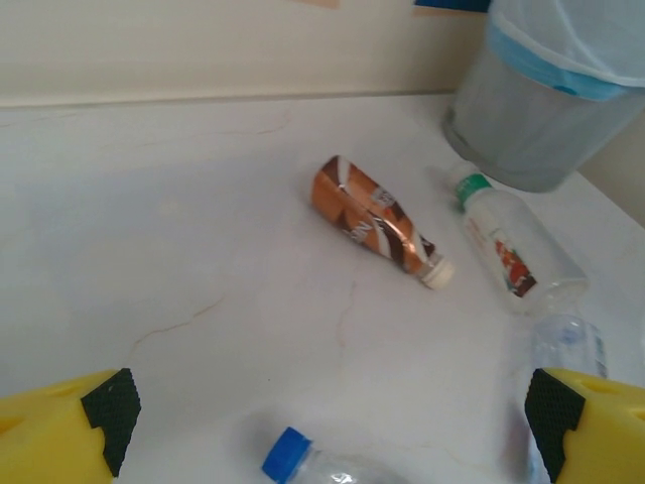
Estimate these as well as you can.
<question>I want to know how far the spot at pixel <18, 230> is from the camera. [mm] Roughly is fine.</question>
<answer>320 millimetres</answer>
<question>what is distance of the spot at pixel <534, 47> to the camera
[mm] Roughly is fine.</question>
<answer>446 millimetres</answer>
<question>Depth to the spot at pixel <297, 96>, please. [mm] Roughly is fine.</question>
<answer>587 millimetres</answer>
<question>Are the camera and the spot at pixel <32, 42> separated by more than 200 millimetres? (Y/N)</question>
<answer>Y</answer>
<question>What's the distance between the spot at pixel <269, 187> and the spot at pixel <534, 47> (mm)? Roughly is fine.</question>
<answer>340 millimetres</answer>
<question>Camera distance of the spot at pixel <125, 250> (mm)? Roughly is fine.</question>
<answer>335 millimetres</answer>
